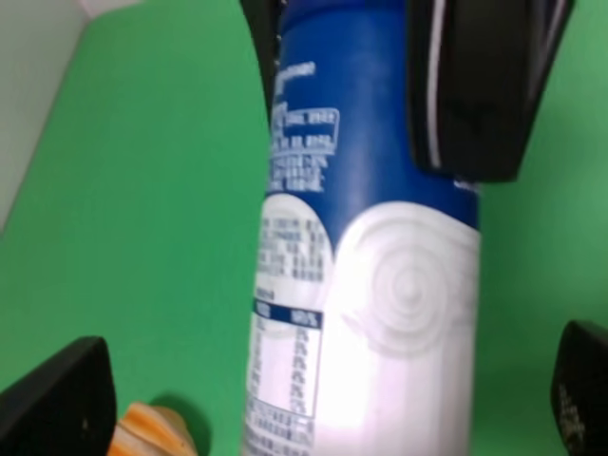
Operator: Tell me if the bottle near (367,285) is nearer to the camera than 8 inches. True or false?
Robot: True
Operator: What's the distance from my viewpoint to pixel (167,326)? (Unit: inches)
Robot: About 10.4 inches
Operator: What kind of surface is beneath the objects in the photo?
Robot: The objects are above a plain green surface.
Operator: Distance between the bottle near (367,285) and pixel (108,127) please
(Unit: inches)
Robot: About 11.3 inches
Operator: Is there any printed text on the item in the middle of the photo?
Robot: Yes, there is.
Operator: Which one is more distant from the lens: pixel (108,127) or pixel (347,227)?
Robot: Pixel (108,127)
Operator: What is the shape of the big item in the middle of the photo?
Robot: It is roughly a cylinder.
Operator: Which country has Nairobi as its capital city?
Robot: Nairobi is the capital of Kenya.
